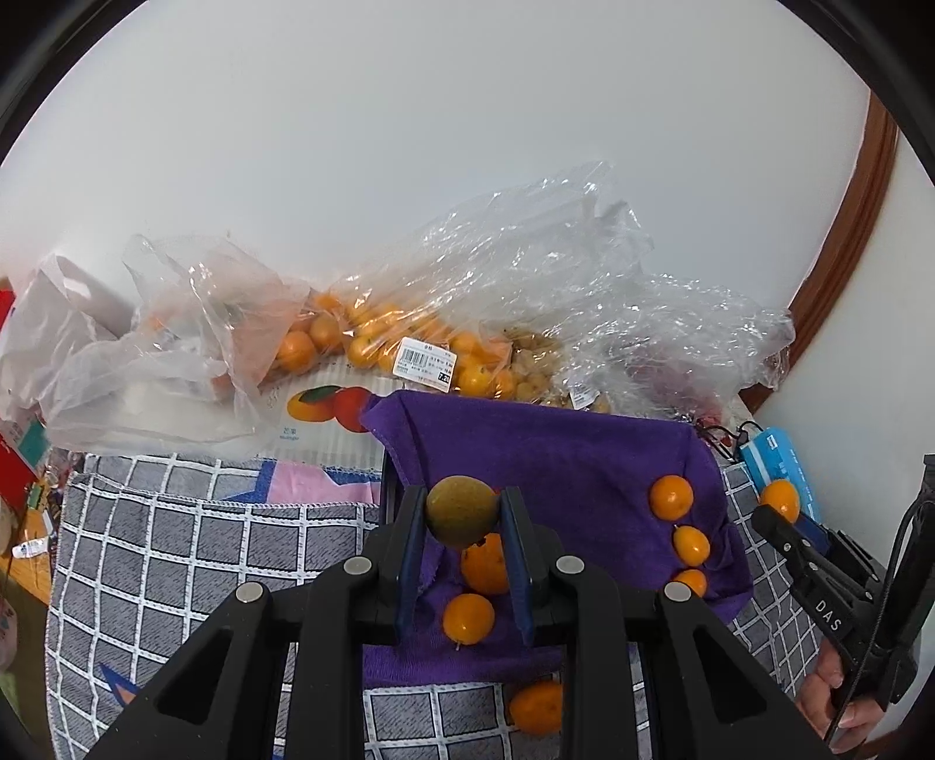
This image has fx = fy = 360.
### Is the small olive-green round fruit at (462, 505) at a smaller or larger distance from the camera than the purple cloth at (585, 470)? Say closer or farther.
closer

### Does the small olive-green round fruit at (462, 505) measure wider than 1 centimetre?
yes

